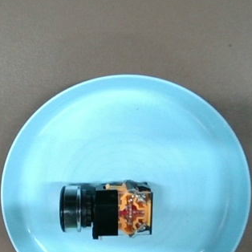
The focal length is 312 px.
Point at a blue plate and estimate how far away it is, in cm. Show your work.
Pixel: (197, 136)
Opposite edges: (2, 193), (250, 193)
Span in pixels = 250 - 2 = 248 px
Real span ~ 18.5 cm
Distance from the camera = focal length * real span / span in pixels = 312 * 18.5 / 248 = 23.3 cm
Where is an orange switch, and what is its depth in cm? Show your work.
Pixel: (108, 210)
Opposite edges: (59, 213), (151, 206)
Span in pixels = sqrt((151 - 59)**2 + (213 - 206)**2) = 92 px
Real span ~ 6.6 cm
Distance from the camera = focal length * real span / span in pixels = 312 * 6.6 / 92 = 22.4 cm
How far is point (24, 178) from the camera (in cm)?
24.1
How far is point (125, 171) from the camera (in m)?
0.24
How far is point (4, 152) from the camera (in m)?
0.25
